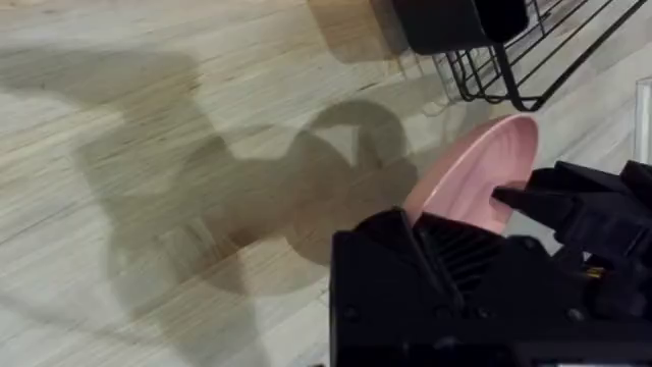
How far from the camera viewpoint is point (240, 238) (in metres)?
0.34

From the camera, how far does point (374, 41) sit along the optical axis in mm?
389

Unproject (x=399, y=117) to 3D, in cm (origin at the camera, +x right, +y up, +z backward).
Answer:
(8.7, 7.8, -41.9)

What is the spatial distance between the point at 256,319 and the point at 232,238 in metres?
0.09

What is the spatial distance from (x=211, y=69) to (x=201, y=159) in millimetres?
75

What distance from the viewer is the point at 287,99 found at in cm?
34.9

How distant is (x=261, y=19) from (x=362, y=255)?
25.7 centimetres

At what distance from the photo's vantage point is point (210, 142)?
1.043ft

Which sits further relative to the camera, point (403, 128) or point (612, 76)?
point (612, 76)

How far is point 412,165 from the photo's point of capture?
0.44 meters

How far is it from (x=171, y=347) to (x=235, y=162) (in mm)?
170

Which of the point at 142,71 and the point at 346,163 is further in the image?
the point at 346,163

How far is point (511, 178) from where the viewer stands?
24.6cm

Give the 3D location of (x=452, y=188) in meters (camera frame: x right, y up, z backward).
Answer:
(0.076, 0.000, -0.217)

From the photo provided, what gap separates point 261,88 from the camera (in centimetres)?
33.4

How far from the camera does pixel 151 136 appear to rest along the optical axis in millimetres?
294

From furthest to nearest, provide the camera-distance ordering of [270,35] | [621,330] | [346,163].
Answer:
1. [346,163]
2. [270,35]
3. [621,330]

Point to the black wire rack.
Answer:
[509, 61]
